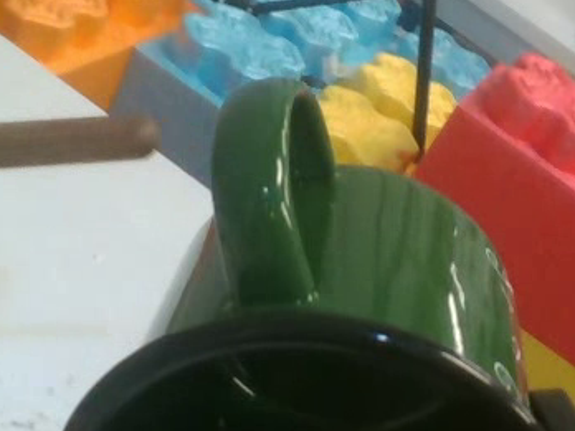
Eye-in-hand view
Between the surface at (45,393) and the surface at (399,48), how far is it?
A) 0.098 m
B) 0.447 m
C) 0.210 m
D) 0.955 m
D
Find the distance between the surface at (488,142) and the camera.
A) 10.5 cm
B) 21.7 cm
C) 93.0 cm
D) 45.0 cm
C
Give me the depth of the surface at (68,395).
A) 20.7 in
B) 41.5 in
A
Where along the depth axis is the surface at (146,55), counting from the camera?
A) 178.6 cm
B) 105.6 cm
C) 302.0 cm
B
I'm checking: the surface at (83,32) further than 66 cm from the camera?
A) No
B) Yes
B
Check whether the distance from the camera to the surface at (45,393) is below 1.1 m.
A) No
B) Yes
B
